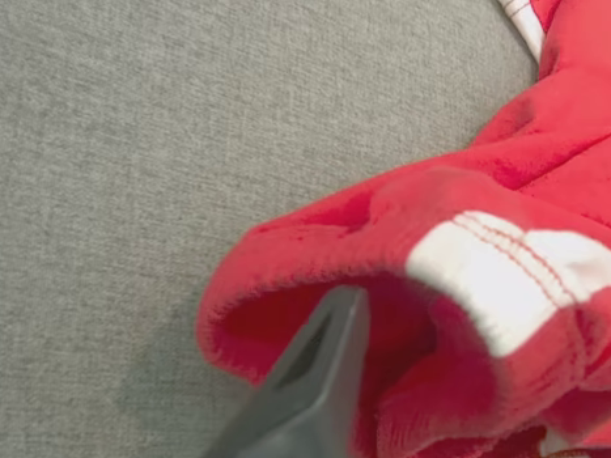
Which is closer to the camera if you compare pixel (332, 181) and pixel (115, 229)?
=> pixel (115, 229)
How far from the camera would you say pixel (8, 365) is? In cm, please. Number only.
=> 15.2
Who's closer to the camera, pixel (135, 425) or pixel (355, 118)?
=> pixel (135, 425)
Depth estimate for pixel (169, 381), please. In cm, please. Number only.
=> 16.6
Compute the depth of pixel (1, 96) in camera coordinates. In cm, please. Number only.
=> 16.9
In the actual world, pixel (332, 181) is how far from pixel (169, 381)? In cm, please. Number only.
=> 7.7
